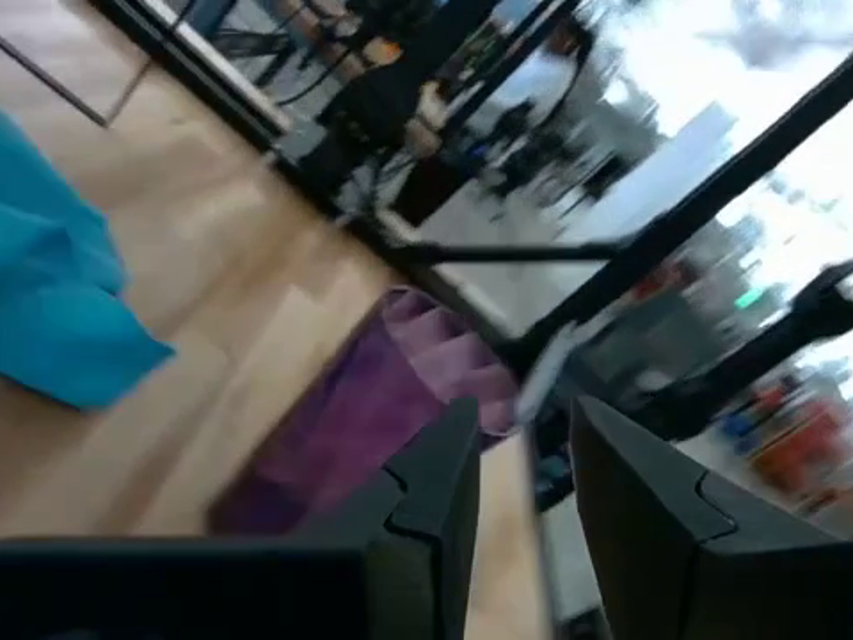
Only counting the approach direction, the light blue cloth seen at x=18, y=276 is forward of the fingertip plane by 16.3 centimeters.
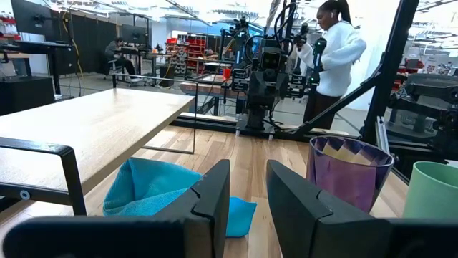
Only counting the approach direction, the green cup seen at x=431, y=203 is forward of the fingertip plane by 15.3 centimeters.
